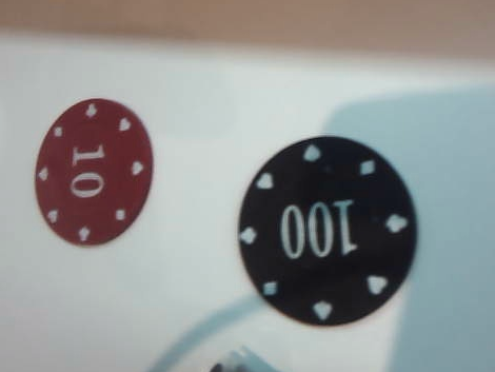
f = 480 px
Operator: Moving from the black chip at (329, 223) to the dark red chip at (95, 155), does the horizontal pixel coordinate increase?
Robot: No.
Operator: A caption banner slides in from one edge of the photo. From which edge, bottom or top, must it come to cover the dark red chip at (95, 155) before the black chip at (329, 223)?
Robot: Top.
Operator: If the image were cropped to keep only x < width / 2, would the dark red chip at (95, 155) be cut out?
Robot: No.
